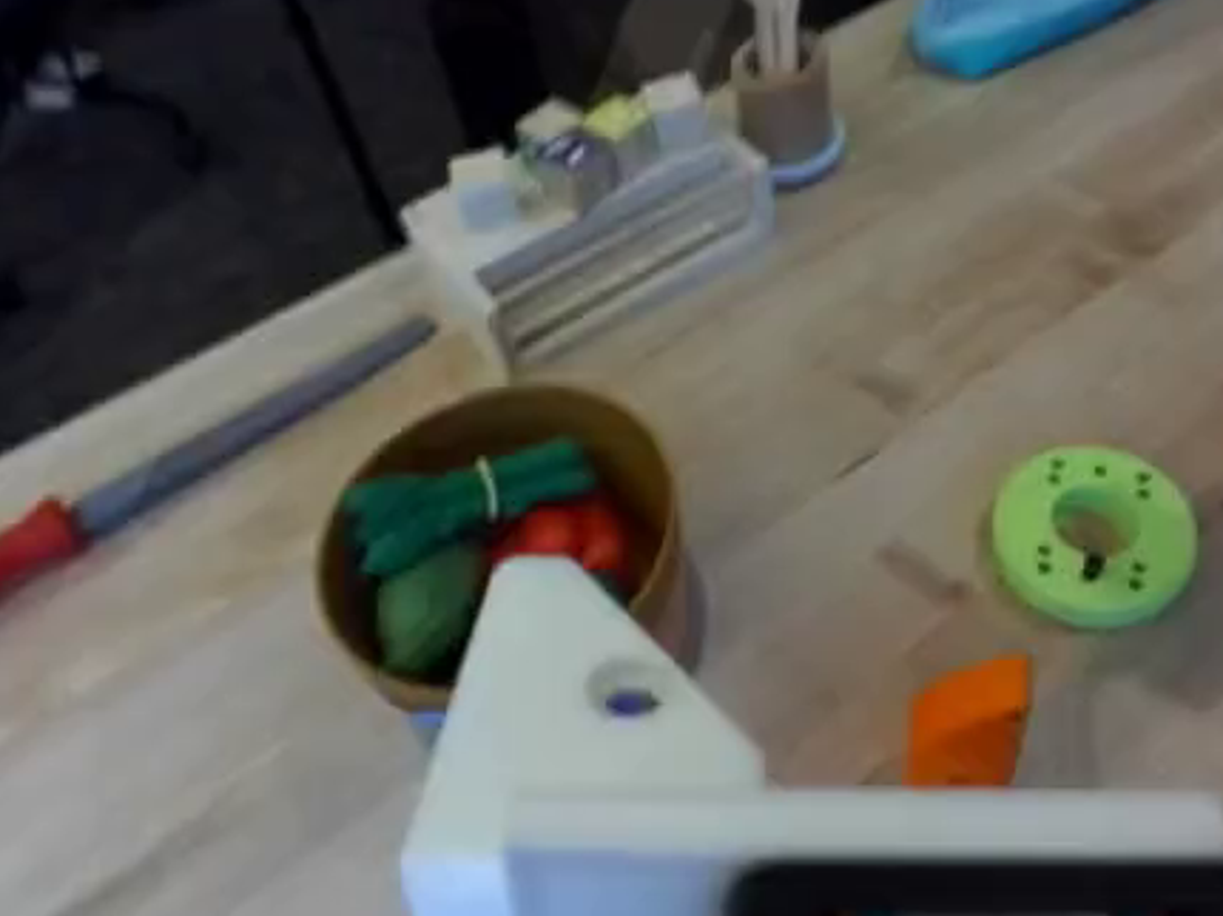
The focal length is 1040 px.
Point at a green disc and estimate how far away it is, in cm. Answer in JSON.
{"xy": [1090, 510], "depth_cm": 48.2}
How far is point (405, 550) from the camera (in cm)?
39.2
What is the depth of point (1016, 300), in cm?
57.9
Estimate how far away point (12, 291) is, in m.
2.024
